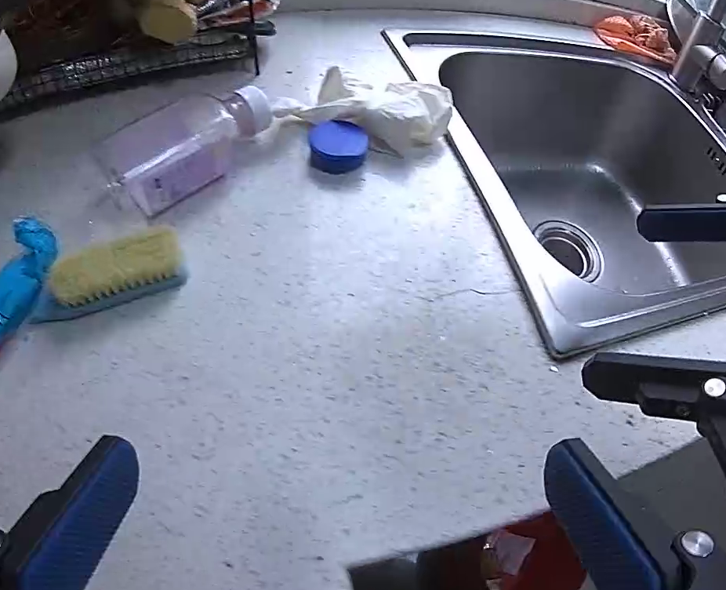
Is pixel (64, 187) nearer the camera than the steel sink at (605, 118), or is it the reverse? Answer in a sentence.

Pixel (64, 187) is in front.

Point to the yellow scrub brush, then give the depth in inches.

(119, 267), 11 inches

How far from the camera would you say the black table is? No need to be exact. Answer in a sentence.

I can't answer that: there isn't a black table in the photo.

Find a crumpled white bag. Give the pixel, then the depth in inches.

(393, 110), 15 inches

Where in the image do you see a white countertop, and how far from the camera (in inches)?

(331, 361), 11 inches

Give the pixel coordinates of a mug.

I can't answer that: there isn't a mug in the photo.

